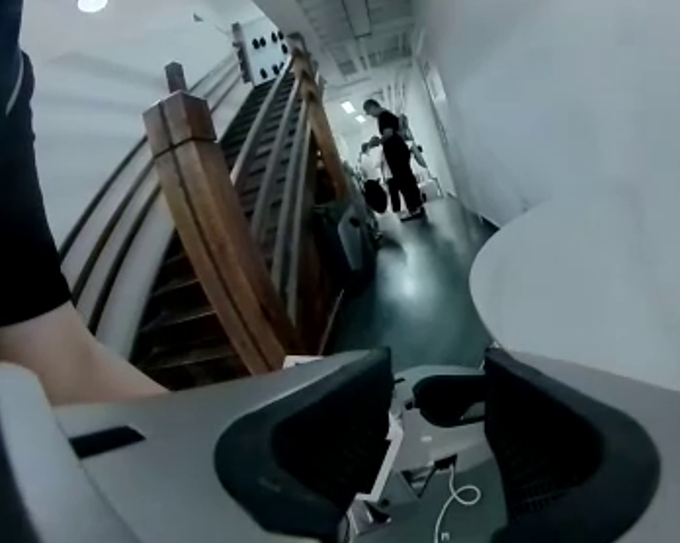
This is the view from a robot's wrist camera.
Query: Find the depth of the wooden stair rail at pixel <213, 229>. Report lengths in feet.
Result: Relative to the camera, the wooden stair rail at pixel <213, 229> sits at a depth of 2.9 feet.
Query: How much farther than point <481, 204> is point <376, 256> from the camera, in feet?
Result: The range offset of point <376, 256> beyond point <481, 204> is 1.6 feet.
Query: What's the length of the vector from the wooden stair rail at pixel <213, 229> to point <376, 256>, in feet?
Result: The vector from the wooden stair rail at pixel <213, 229> to point <376, 256> has a length of 7.2 feet.
Query: Which is further into the scene, point <212, 272> or point <393, 317>?
Result: When point <212, 272> and point <393, 317> are compared by camera distance, the farther is point <393, 317>.
Query: Tell me the distance between point <321, 14> and point <387, 26>. Report lengths in feet.
Result: In the real scene, point <321, 14> and point <387, 26> are separated by 2.6 feet, point to point.
Query: depth check: point <172, 313> vs point <387, 26>, which is farther
Result: Of point <172, 313> and point <387, 26>, the one sitting further away is point <387, 26>.
